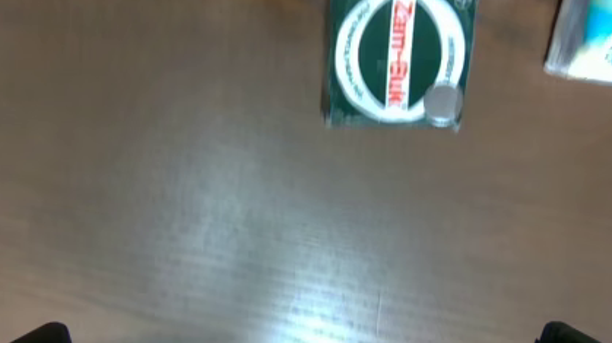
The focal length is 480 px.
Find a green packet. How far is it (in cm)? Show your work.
Location: (400, 41)
Endpoints: (329, 46), (470, 52)
Apparent size = sqrt((470 - 329)^2 + (52 - 46)^2) = 141 px
Physical size ≈ 5.9 cm
Distance from the camera = focal length * physical size / apparent size = 480 * 5.9 / 141 = 20.1 cm
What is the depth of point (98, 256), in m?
0.258
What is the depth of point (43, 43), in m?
0.227
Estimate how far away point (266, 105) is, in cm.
23.3
